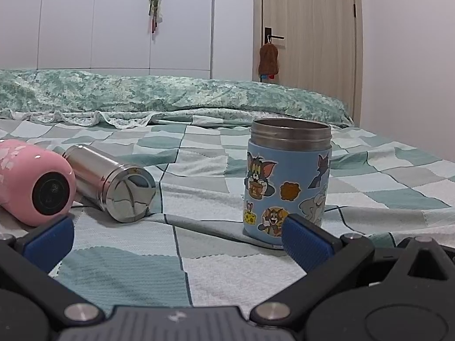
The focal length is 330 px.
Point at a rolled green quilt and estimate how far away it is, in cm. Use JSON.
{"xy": [136, 94], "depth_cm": 114.5}
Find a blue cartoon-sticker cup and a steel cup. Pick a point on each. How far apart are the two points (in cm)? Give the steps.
Blue cartoon-sticker cup: at (287, 186), depth ≈ 26.0 cm
Steel cup: at (112, 181), depth ≈ 31.7 cm
Difference in the image plane ≈ 15.6 cm
Depth difference = 31.7 - 26.0 = 5.7 cm
Straight-line distance = √(difference in the image plane² + depth difference²) = √(15.6² + 5.7²) = 16.6 cm
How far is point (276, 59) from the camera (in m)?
2.193
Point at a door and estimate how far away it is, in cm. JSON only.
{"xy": [307, 19], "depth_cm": 217.3}
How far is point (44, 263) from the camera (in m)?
0.108
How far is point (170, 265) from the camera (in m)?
0.236
